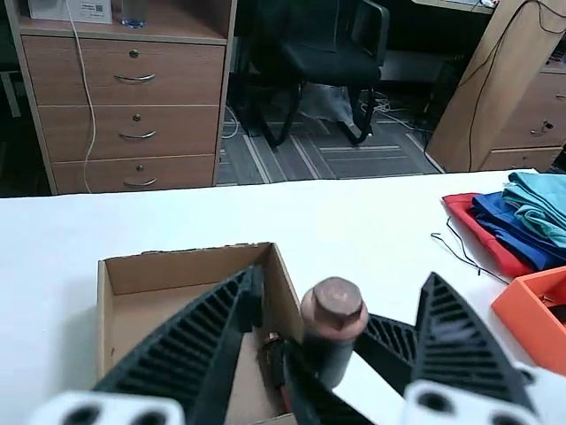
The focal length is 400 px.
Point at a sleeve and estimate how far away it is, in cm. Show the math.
Pixel: (332, 355)
Endpoints: (302, 317), (354, 341)
Apparent span = sqrt((354 - 302)^2 + (341 - 317)^2) = 57 px
True span ≈ 1.8 cm
Depth = focal length * true span / apparent span = 400 * 1.8 / 57 = 12.6 cm
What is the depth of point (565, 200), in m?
0.511
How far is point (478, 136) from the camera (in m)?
1.686
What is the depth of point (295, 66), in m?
1.588
